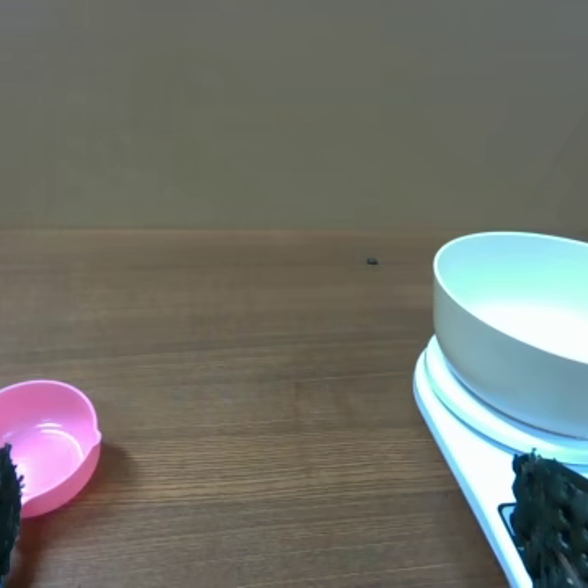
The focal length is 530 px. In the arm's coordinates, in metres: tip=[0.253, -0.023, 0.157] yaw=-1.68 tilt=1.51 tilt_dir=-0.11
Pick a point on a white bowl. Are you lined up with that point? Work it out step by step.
White bowl: at (583, 337)
Where the gripper would land if lowered straight down: below the picture
Offset right in the picture ≈ 0.225 m
Offset up in the picture ≈ 0.245 m
Picture right, in the arm's axes = (cos(yaw), sin(yaw)) = (cos(-1.68), sin(-1.68)) = (-0.109, -0.994)
Picture up, in the arm's axes = (-sin(yaw), cos(yaw)) = (0.994, -0.109)
Move = offset right × picture right + offset up × picture up = 0.225 × (-0.109, -0.994) + 0.245 × (0.994, -0.109) = (0.219, -0.250) m
Target = tip + move = (0.253, -0.023) + (0.219, -0.250) = (0.472, -0.273) m
Length of the move = √(0.219² + (-0.250)²) = 0.332 m
Lined up (within 0.02 m)? 0.332 ≥ 0.02, so no
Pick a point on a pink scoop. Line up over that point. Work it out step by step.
Pink scoop: at (35, 441)
Where the gripper would land if lowered straight down: below the picture
Offset right in the picture ≈ -0.136 m
Offset up in the picture ≈ 0.164 m
Picture right, in the arm's axes = (cos(yaw), sin(yaw)) = (cos(-1.68), sin(-1.68)) = (-0.109, -0.994)
Picture up, in the arm's axes = (-sin(yaw), cos(yaw)) = (0.994, -0.109)
Move = offset right × picture right + offset up × picture up = -0.136 × (-0.109, -0.994) + 0.164 × (0.994, -0.109) = (0.178, 0.117) m
Target = tip + move = (0.253, -0.023) + (0.178, 0.117) = (0.431, 0.094) m
Length of the move = √(0.178² + 0.117²) = 0.213 m
Already lined up (within 0.02 m)? 0.213 ≥ 0.02, so no
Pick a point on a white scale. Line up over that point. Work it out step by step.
White scale: at (471, 441)
Where the gripper would land if lowered straight down: below the picture
Offset right in the picture ≈ 0.123 m
Offset up in the picture ≈ 0.162 m
Picture right, in the arm's axes = (cos(yaw), sin(yaw)) = (cos(-1.68), sin(-1.68)) = (-0.109, -0.994)
Picture up, in the arm's axes = (-sin(yaw), cos(yaw)) = (0.994, -0.109)
Move = offset right × picture right + offset up × picture up = 0.123 × (-0.109, -0.994) + 0.162 × (0.994, -0.109) = (0.148, -0.140) m
Target = tip + move = (0.253, -0.023) + (0.148, -0.140) = (0.401, -0.163) m
Length of the move = √(0.148² + (-0.140)²) = 0.204 m
Already lined up (within 0.02 m)? 0.204 ≥ 0.02, so no
